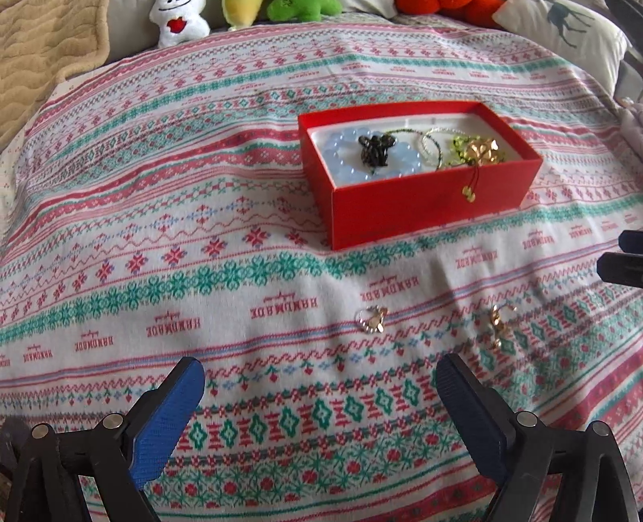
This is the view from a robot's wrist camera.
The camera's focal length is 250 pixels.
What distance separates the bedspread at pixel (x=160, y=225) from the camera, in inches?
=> 7.7 inches.
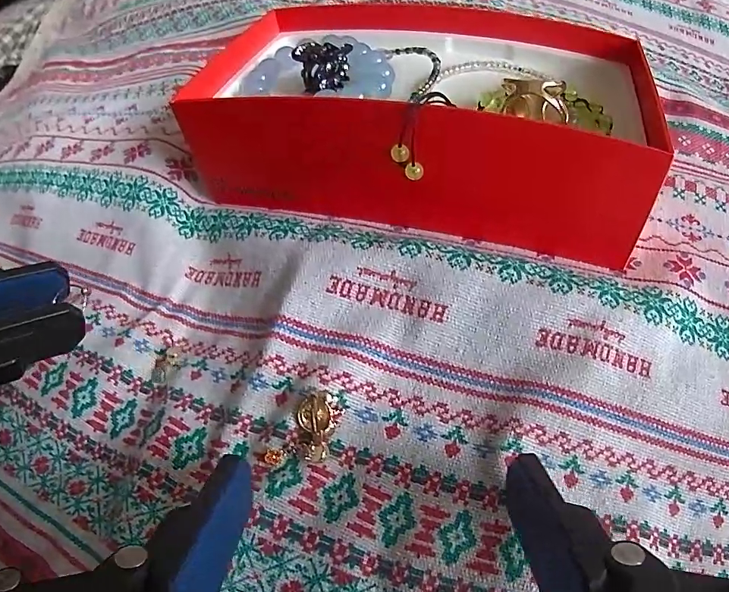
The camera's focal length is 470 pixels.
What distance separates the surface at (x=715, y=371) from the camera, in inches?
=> 5.0 inches.
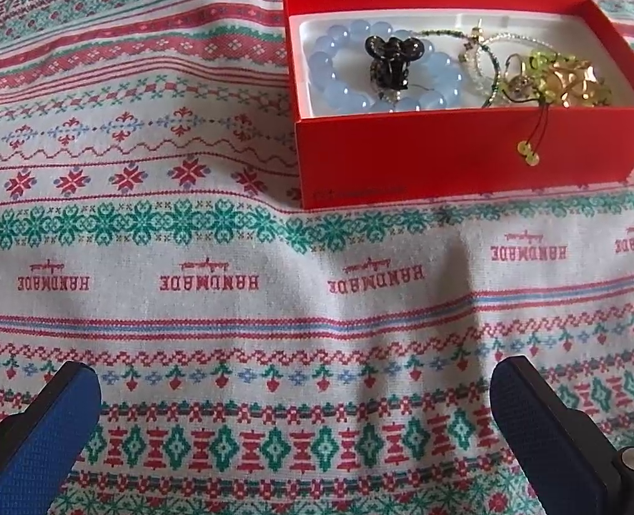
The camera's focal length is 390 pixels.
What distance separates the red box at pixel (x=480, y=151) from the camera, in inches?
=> 7.1 inches.
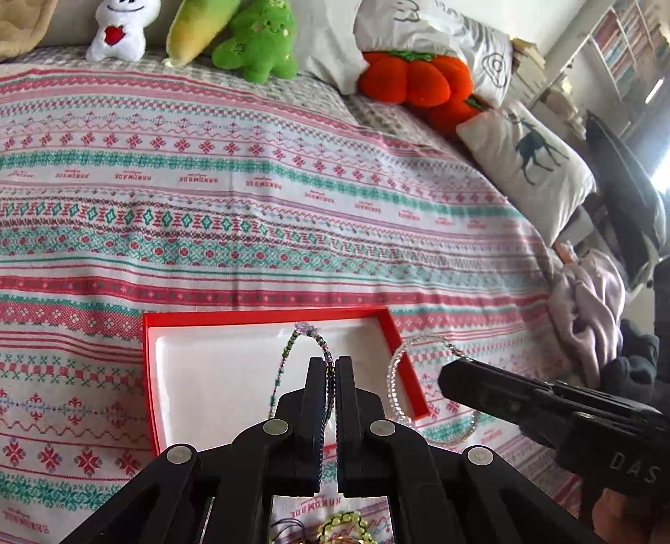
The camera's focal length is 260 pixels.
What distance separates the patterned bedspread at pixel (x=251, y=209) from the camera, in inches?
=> 11.5 inches.
